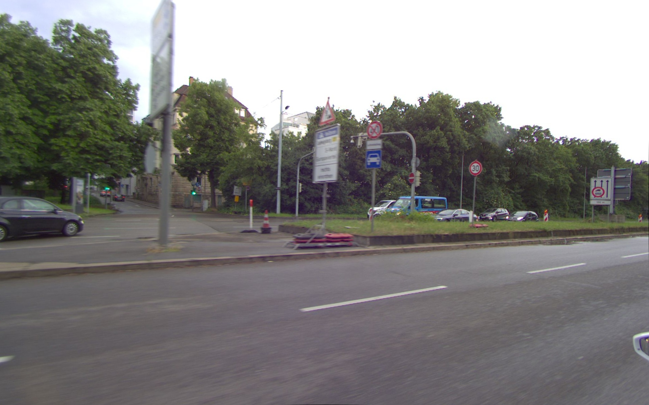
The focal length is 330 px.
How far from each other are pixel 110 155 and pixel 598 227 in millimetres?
39555

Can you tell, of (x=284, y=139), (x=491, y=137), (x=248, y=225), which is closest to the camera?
(x=248, y=225)

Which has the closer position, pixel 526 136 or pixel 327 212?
pixel 327 212

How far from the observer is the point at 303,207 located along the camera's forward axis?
117 ft

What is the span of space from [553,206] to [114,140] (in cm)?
6801

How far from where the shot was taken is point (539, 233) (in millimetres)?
16590

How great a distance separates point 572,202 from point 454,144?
127ft

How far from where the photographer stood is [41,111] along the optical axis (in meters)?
30.9

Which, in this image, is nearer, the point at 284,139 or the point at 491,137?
the point at 284,139

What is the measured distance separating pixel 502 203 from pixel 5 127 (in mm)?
56666

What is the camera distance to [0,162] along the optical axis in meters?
26.0

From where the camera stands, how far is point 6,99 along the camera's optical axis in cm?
2743

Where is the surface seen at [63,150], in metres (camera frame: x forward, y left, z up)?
(30.43, 24.08, 4.83)

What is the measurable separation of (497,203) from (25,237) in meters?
50.6

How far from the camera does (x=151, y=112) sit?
28.8 ft

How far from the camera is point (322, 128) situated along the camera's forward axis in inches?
396

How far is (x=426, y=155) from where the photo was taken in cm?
4346

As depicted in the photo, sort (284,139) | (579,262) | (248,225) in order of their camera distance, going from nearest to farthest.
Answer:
(579,262) < (248,225) < (284,139)

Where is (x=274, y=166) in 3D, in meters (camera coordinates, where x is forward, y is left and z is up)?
(33.58, 5.26, 3.69)

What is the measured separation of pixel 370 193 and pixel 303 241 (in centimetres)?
3111

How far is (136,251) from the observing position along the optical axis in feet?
25.1

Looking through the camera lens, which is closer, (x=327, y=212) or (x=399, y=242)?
(x=399, y=242)

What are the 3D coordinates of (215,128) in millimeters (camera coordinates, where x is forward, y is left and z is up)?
(42614, 14274, 9480)
